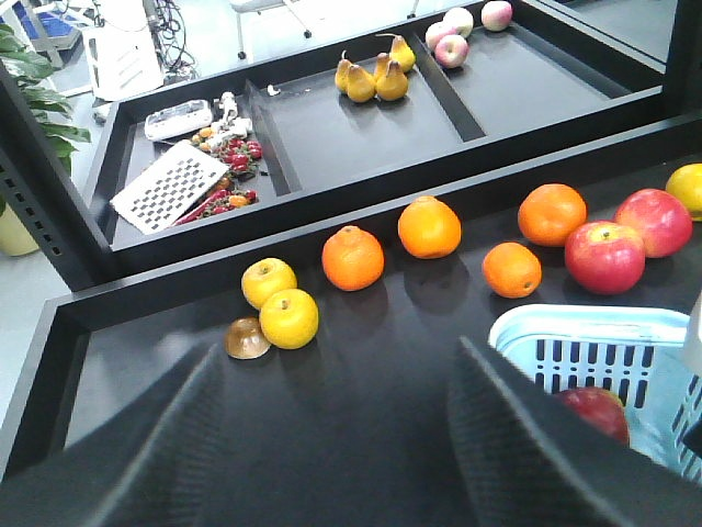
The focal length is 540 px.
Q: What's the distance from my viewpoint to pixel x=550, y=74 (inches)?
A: Approximately 48.4 inches
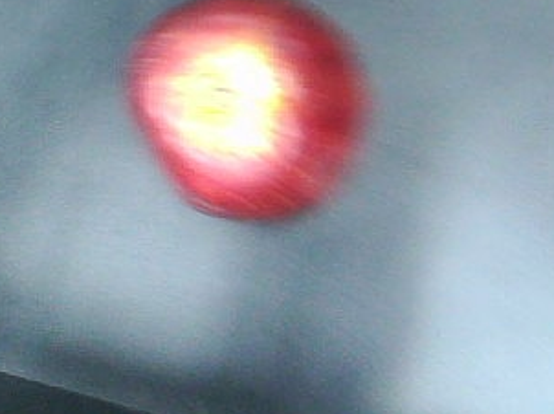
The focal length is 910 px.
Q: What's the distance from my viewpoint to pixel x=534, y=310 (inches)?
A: Approximately 12.1 inches
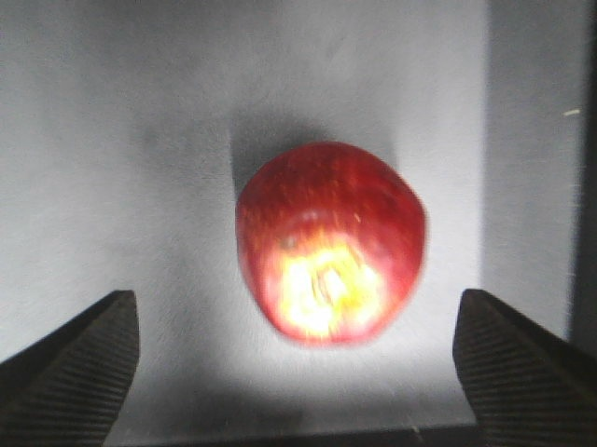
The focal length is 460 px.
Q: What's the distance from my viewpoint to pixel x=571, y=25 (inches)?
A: Approximately 7.6 inches
